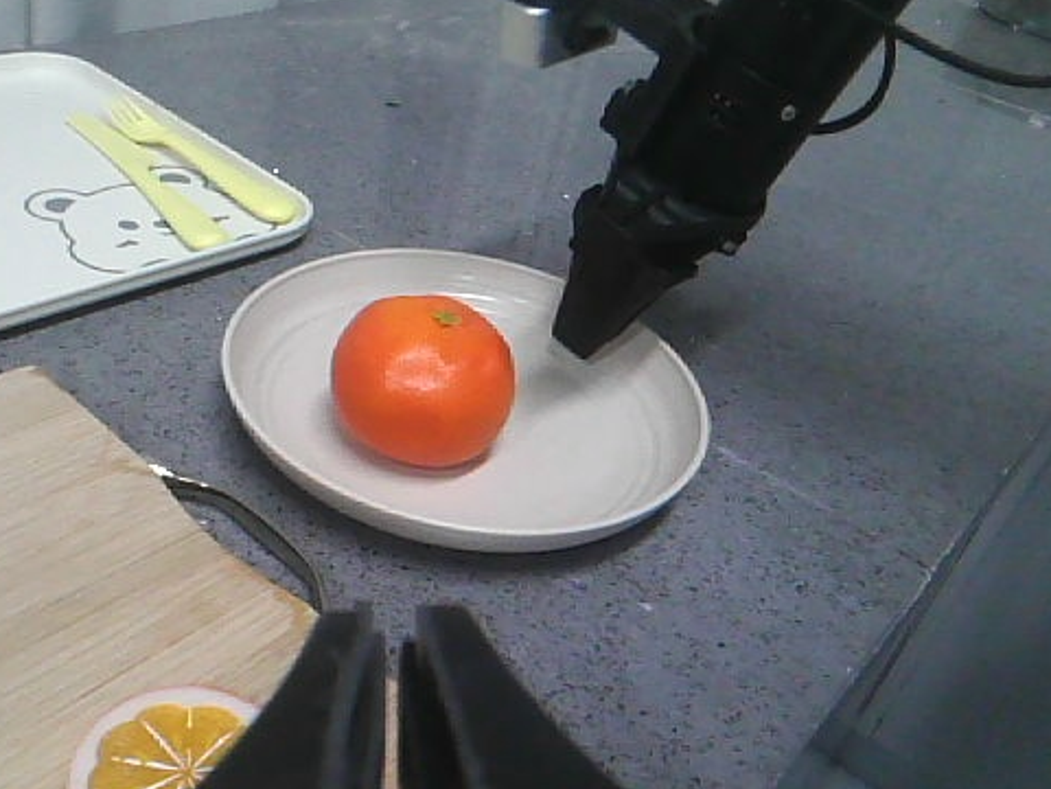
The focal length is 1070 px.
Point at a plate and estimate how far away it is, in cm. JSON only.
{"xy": [603, 437], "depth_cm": 45.6}
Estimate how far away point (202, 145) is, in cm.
61.3
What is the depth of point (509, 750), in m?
0.087
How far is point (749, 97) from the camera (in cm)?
39.4
